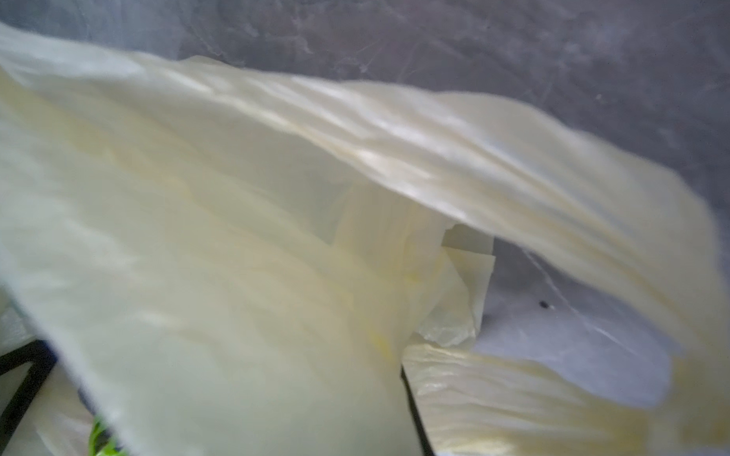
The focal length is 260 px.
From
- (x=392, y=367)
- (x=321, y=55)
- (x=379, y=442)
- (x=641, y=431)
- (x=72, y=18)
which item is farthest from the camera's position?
(x=72, y=18)

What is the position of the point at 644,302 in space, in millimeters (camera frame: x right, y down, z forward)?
(117, 29, 106)

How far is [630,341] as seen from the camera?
107 mm

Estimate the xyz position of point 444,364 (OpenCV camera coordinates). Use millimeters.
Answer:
(42, 66, 138)

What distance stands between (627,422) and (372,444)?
0.127m

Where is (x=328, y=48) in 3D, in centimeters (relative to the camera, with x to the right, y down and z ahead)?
(-2.1, -10.0, 15.5)

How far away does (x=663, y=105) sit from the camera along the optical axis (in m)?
0.099

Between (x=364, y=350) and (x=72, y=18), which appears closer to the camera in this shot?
(x=364, y=350)

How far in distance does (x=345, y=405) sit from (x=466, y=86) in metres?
0.135

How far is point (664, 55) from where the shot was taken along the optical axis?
0.099 m

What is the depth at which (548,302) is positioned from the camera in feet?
0.388

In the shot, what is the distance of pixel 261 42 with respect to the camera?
174mm

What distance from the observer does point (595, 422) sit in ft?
0.379

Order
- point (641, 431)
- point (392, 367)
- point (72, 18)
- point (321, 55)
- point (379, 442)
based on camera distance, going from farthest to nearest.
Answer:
point (72, 18) > point (321, 55) > point (641, 431) > point (392, 367) > point (379, 442)

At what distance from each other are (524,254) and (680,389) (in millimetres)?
76

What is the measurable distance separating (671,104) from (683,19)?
0.031 meters

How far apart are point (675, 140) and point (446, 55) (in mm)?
101

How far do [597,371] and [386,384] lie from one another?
0.103 meters

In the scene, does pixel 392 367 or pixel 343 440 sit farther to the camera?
pixel 392 367

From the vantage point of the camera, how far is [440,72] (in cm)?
13.2

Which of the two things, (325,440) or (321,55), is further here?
(321,55)

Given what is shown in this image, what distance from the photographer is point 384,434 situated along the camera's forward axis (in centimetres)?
6.2

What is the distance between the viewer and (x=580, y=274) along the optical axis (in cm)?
11.3
